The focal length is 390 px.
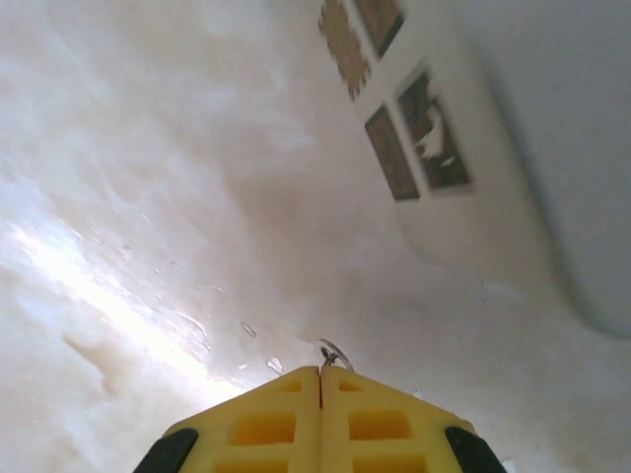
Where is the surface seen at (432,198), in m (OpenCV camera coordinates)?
(0.030, -0.011, 0.100)

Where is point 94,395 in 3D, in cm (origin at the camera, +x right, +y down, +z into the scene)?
(-7.7, 5.4, 13.4)

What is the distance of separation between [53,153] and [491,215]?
135 millimetres

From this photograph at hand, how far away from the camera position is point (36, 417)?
133mm

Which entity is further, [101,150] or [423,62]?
[101,150]

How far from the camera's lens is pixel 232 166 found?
0.438 feet

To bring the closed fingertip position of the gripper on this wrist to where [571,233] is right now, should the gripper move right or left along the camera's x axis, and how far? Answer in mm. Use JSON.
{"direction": "right", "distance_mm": 38}

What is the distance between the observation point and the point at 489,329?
0.146 metres

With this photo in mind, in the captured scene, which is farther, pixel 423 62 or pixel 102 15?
pixel 102 15

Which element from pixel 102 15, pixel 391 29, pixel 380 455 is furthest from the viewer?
pixel 102 15

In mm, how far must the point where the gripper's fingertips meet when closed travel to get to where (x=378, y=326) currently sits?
54

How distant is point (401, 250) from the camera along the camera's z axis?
0.462ft

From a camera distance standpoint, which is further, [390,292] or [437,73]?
[390,292]

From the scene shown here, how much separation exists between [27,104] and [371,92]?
112 mm

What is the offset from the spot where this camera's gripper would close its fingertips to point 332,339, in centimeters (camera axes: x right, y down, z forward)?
(0.6, 0.1, 4.7)

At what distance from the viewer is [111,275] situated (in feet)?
0.434

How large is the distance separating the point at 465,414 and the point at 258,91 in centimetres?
14.2

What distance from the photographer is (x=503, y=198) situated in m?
0.066

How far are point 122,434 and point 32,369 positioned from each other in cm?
3.8

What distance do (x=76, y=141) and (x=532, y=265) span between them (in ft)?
0.452

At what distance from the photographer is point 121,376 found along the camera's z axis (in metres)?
0.135

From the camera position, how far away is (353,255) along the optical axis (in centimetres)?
13.9

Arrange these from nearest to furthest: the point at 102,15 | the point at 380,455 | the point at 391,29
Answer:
the point at 380,455 → the point at 391,29 → the point at 102,15

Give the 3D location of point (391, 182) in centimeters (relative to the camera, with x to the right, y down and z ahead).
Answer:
(2.6, -2.0, 13.3)

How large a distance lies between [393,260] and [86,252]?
4.21 inches

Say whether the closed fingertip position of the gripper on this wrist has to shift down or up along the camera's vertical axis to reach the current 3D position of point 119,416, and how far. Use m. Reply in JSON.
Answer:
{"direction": "down", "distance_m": 0.027}

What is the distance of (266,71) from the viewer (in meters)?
0.132
